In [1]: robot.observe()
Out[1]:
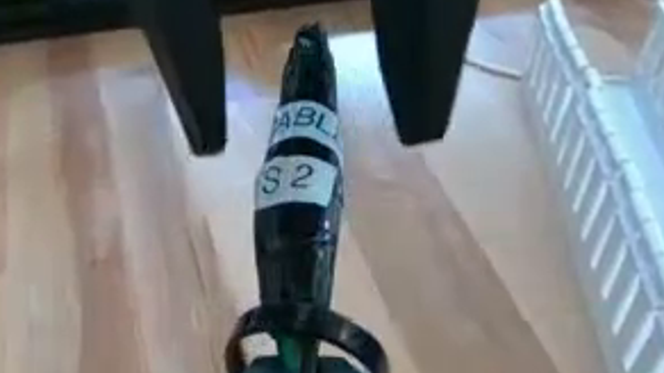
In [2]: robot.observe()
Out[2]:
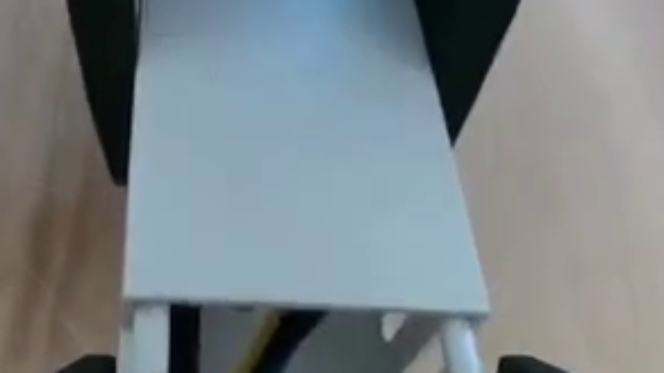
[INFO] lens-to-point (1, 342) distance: 128 mm
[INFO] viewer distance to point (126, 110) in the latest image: 119 mm
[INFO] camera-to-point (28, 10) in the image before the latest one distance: 373 mm
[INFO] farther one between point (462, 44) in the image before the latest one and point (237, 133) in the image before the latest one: point (237, 133) in the image before the latest one
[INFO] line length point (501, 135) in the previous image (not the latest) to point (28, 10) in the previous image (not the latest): 243 mm
